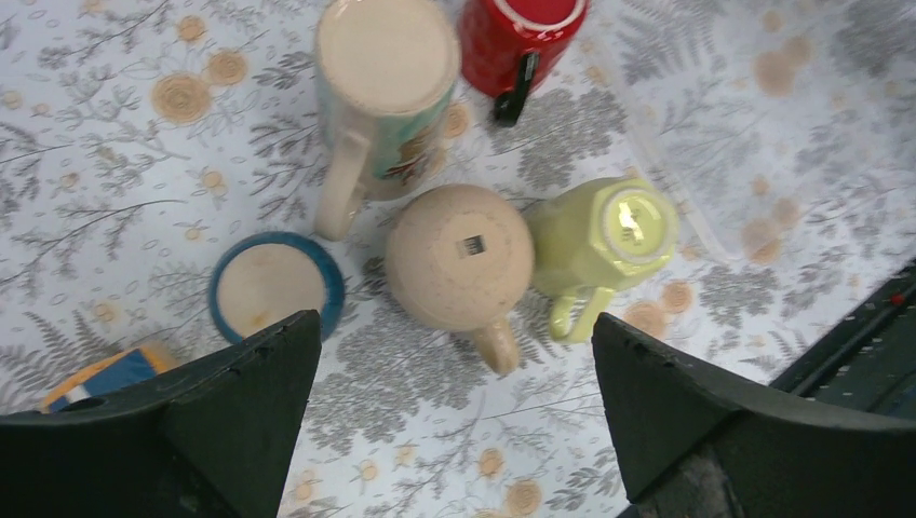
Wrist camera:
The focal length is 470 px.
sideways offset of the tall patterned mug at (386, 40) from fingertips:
36 mm to the left.
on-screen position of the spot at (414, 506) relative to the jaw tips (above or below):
Below.
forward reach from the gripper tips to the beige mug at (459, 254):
104 mm.
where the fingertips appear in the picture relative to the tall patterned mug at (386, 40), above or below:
Below.
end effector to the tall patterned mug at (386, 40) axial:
157 mm.
